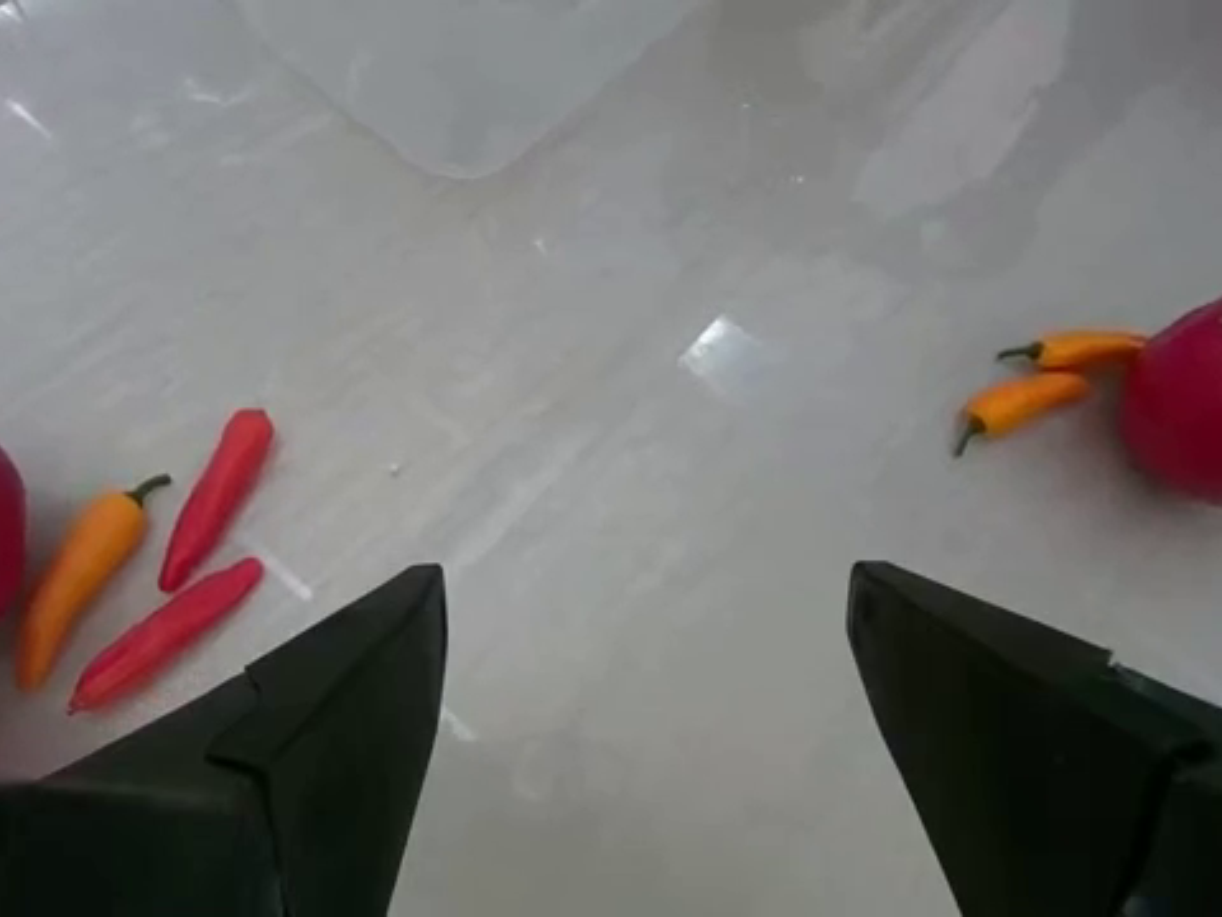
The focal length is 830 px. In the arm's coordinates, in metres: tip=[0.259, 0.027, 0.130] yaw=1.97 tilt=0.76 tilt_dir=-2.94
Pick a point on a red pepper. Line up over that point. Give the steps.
Red pepper: at (148, 645)
Going straight down, the gripper lands at: (518, 715)
Error right in the image ~ -0.100 m
Error up in the image ~ 0.016 m
Image right, in the arm's axes = (cos(yaw), sin(yaw)) = (cos(1.97), sin(1.97)) = (-0.389, 0.921)
Image up, in the arm's axes = (-sin(yaw), cos(yaw)) = (-0.921, -0.389)
Move = error right * image right + error up * image up = -0.100 * (-0.389, 0.921) + 0.016 * (-0.921, -0.389) = (0.024, -0.098) m
New position = tip + move = (0.259, 0.027) + (0.024, -0.098) = (0.283, -0.071) m
Distance to move = sqrt(0.024**2 + (-0.098)**2) = 0.101 m
Lined up before the move (within 0.02 m)? 0.101 >= 0.02, so no
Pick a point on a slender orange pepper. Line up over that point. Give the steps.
Slender orange pepper: at (110, 526)
Going straight down, the gripper lands at: (518, 715)
Error right in the image ~ -0.115 m
Error up in the image ~ 0.049 m
Image right, in the arm's axes = (cos(yaw), sin(yaw)) = (cos(1.97), sin(1.97)) = (-0.389, 0.921)
Image up, in the arm's axes = (-sin(yaw), cos(yaw)) = (-0.921, -0.389)
Move = error right * image right + error up * image up = -0.115 * (-0.389, 0.921) + 0.049 * (-0.921, -0.389) = (0.000, -0.125) m
New position = tip + move = (0.259, 0.027) + (0.000, -0.125) = (0.259, -0.098) m
Distance to move = sqrt(0.000**2 + (-0.125)**2) = 0.125 m
Lined up before the move (within 0.02 m)? 0.125 >= 0.02, so no
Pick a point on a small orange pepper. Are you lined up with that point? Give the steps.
Small orange pepper: at (1073, 347)
Going straight down, the gripper lands at: (518, 715)
Error right in the image ~ 0.189 m
Error up in the image ~ 0.123 m
Image right, in the arm's axes = (cos(yaw), sin(yaw)) = (cos(1.97), sin(1.97)) = (-0.389, 0.921)
Image up, in the arm's axes = (-sin(yaw), cos(yaw)) = (-0.921, -0.389)
Move = error right * image right + error up * image up = 0.189 * (-0.389, 0.921) + 0.123 * (-0.921, -0.389) = (-0.187, 0.126) m
New position = tip + move = (0.259, 0.027) + (-0.187, 0.126) = (0.072, 0.153) m
Distance to move = sqrt((-0.187)**2 + 0.126**2) = 0.225 m
Lined up (within 0.02 m)? 0.225 >= 0.02, so no
